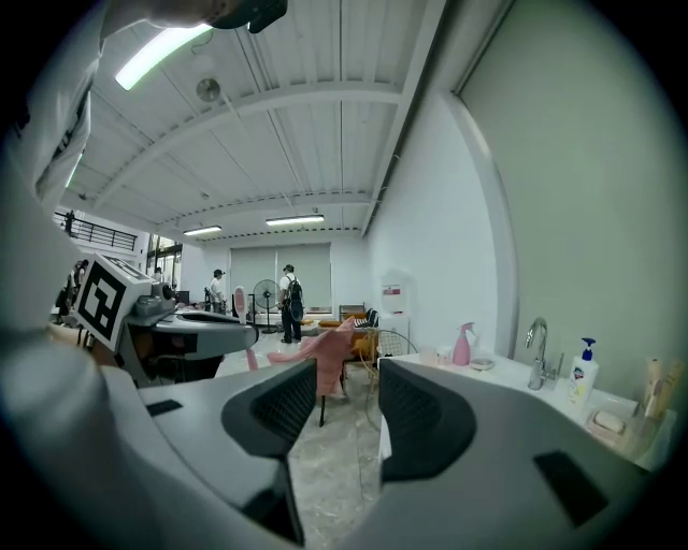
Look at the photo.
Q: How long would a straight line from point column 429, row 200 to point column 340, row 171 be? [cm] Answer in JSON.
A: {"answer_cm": 165.8}
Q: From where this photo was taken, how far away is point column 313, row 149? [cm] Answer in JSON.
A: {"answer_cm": 178.0}
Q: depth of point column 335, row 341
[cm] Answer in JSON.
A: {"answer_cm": 122.6}
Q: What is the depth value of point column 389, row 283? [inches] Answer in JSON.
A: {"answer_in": 67.8}
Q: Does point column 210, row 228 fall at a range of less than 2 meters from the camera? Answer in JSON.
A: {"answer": false}
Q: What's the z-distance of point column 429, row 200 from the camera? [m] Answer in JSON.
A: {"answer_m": 1.177}
